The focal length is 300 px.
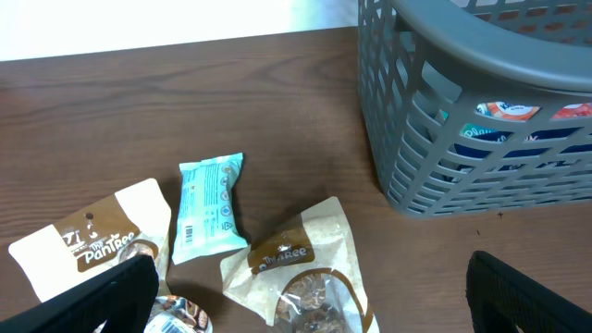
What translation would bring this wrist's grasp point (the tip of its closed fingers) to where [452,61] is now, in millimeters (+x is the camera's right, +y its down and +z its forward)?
(70, -81, 38)

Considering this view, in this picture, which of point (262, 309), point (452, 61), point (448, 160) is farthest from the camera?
point (262, 309)

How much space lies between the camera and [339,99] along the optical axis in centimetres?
46.1

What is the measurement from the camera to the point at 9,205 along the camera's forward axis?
0.403m

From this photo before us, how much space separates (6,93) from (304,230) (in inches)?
22.64

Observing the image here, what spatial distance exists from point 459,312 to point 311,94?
416 millimetres

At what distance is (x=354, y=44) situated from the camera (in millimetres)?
518

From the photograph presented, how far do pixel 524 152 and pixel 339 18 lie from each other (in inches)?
16.91

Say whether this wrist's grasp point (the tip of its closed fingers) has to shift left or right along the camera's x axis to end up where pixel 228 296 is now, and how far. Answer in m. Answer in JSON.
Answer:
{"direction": "left", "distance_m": 0.073}

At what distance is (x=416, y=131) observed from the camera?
205 mm

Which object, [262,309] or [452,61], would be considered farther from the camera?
[262,309]

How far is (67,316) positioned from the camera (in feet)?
0.198

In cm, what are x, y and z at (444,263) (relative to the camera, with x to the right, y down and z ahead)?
(16.4, 10.8, 33.5)

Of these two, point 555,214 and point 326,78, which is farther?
point 326,78

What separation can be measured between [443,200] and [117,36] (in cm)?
58.0

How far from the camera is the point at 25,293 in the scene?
344mm

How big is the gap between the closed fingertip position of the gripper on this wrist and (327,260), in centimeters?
21.9

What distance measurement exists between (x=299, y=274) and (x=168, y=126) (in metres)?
0.304

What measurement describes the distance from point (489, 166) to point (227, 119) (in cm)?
35.4

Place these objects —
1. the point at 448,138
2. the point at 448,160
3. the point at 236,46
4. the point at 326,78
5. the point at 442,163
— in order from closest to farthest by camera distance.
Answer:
the point at 448,138 → the point at 448,160 → the point at 442,163 → the point at 326,78 → the point at 236,46

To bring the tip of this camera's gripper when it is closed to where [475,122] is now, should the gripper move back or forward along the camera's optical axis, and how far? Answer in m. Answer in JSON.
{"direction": "forward", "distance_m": 0.063}

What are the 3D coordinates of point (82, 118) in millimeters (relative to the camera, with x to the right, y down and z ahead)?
(-342, -77, 473)

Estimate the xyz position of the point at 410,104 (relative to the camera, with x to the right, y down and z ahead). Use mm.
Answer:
(72, -40, 191)

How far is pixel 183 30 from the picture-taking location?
1.732 feet

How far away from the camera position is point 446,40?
11.1 cm

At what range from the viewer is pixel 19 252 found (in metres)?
0.309

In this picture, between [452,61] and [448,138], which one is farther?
[448,138]
